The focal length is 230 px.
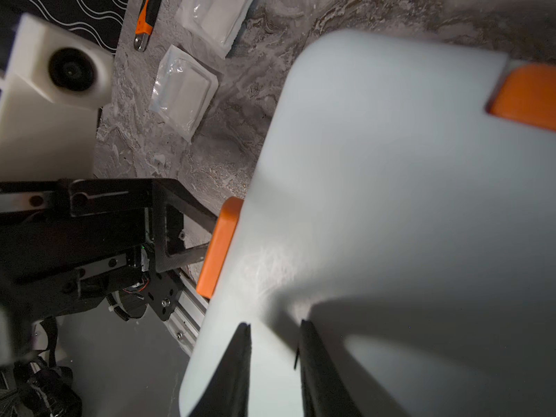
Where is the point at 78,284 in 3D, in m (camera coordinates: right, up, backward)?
(-0.126, -0.045, -0.149)

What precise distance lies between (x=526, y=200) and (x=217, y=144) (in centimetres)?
29.1

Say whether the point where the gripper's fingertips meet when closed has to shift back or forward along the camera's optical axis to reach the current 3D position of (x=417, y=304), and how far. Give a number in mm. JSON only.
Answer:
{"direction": "back", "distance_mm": 22}

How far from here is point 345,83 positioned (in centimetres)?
8.1

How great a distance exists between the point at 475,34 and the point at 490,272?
209 mm

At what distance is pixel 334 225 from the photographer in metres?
0.09

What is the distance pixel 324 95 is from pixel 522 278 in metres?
0.08

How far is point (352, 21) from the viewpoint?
8.73 inches

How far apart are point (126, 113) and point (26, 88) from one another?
1.004ft

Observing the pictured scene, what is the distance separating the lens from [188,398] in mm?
118

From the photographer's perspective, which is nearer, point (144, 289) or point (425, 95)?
point (425, 95)

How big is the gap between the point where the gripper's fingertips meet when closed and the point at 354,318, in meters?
0.03

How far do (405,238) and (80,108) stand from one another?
18.3 centimetres

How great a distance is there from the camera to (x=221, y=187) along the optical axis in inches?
11.95

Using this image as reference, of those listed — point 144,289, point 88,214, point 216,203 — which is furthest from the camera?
point 144,289

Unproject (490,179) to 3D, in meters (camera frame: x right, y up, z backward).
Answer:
(0.059, 0.008, -0.064)

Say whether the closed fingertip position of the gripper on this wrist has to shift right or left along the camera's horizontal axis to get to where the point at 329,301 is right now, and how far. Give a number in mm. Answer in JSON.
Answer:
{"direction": "right", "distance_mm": 18}

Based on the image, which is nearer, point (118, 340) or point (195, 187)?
point (195, 187)

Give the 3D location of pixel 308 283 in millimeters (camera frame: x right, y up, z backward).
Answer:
(12, -27, -91)

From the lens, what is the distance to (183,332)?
0.35m

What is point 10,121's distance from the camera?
11.8 centimetres

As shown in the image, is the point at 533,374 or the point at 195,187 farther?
the point at 195,187

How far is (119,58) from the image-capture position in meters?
0.39

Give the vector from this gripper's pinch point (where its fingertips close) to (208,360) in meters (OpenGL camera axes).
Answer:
(-0.035, -0.020, -0.018)

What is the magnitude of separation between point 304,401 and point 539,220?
8.9cm

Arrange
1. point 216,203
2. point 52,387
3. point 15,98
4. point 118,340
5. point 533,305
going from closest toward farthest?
point 533,305 < point 15,98 < point 216,203 < point 118,340 < point 52,387

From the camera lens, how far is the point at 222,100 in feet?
0.97
